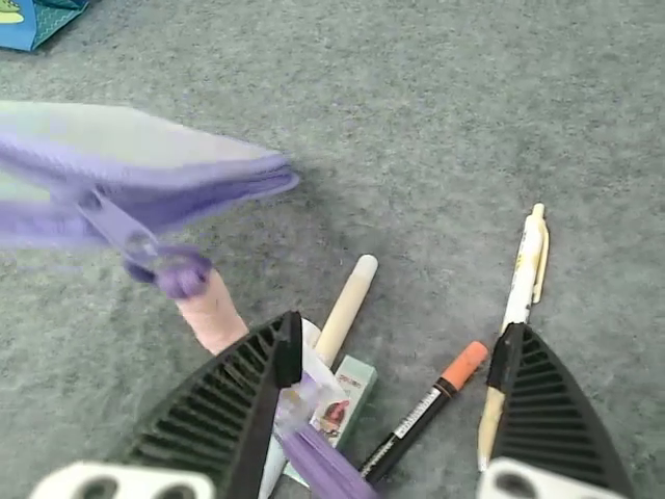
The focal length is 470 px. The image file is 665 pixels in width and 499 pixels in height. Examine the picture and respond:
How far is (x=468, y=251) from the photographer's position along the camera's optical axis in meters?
0.268

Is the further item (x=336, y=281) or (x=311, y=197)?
(x=311, y=197)

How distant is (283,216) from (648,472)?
0.232m

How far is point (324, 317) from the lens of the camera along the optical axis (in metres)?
0.261

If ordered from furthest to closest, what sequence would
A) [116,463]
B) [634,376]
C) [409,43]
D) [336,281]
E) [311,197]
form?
[409,43]
[311,197]
[336,281]
[634,376]
[116,463]

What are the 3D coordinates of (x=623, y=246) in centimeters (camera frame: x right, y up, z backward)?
(15.1, 0.2, -25.2)

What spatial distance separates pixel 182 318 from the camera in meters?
0.277

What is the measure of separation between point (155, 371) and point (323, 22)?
0.327m

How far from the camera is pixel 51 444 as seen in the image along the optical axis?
0.249 m

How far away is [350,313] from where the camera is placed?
25.2 cm

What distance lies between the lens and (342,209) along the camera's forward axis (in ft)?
0.989

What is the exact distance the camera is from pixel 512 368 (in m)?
0.108

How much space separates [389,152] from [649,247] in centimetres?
16.3

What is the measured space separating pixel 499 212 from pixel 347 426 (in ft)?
0.495

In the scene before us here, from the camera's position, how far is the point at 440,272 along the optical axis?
0.264m

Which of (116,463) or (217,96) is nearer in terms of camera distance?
(116,463)

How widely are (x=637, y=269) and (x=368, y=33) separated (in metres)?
0.282

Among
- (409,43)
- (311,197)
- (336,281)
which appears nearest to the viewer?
(336,281)

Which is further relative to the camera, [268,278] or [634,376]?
[268,278]

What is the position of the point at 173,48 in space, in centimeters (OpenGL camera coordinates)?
(-15.9, 19.0, -44.2)

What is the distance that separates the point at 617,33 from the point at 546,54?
0.054m

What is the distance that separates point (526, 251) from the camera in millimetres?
253

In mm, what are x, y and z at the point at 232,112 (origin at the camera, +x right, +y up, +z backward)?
(-88, 110, -376)
